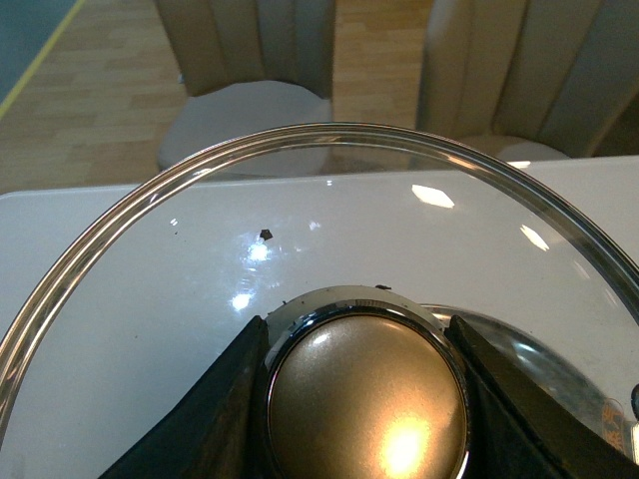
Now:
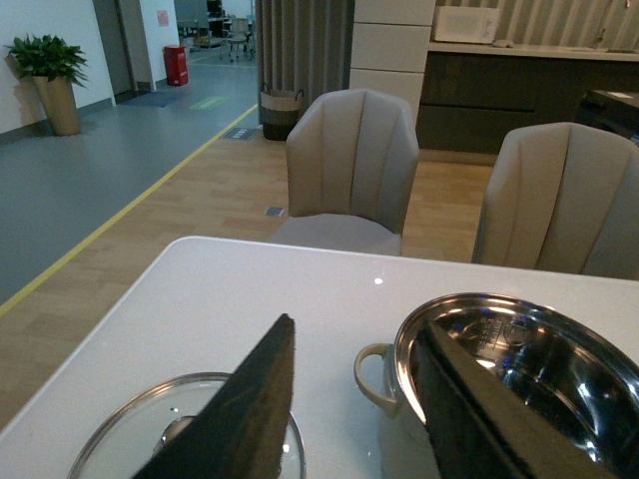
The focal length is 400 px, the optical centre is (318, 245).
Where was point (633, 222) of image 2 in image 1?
[617, 47]
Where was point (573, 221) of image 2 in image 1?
[540, 55]
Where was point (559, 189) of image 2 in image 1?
[524, 11]
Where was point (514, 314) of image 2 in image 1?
hidden
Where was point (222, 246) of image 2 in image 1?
[51, 205]
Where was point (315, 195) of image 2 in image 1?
[215, 61]
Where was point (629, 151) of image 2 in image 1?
out of view
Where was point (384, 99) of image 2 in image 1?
out of view
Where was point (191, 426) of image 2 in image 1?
on the gripper
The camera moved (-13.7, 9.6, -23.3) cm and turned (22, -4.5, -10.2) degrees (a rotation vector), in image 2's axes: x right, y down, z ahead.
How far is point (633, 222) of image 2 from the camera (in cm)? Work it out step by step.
In image 1: (617, 47)
Lens distortion: small
With the camera's turn undone = (617, 47) rotated by (-22, 4.5, 10.2) degrees = (658, 263)
Disparity in y = 263 − 222 = 41 px
Pixels from centre = 263 − 245 = 18 px
Depth = (focal length × move down − pixels from centre × move ahead) / disparity = (400 × 9.6 − 18 × (-23.3)) / 41 = (3840 − (-419.4)) / 41 = 4259.4 / 41 = 103.9 cm
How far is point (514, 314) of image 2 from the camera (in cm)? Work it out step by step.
In image 1: hidden, so can't triangulate
Depth by eye ≈ 44.7 cm
